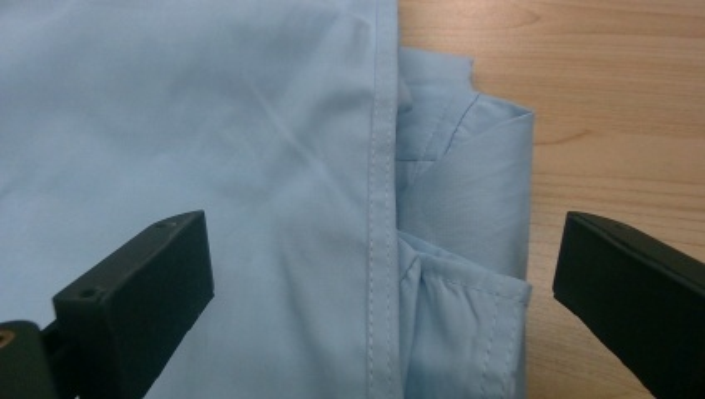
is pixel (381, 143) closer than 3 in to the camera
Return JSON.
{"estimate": false}
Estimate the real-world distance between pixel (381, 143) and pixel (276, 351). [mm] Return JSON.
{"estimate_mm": 71}
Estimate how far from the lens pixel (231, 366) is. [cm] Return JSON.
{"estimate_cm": 10.7}
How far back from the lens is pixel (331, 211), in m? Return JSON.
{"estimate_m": 0.115}
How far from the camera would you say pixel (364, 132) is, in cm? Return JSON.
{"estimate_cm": 12.1}
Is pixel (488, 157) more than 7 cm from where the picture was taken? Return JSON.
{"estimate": true}
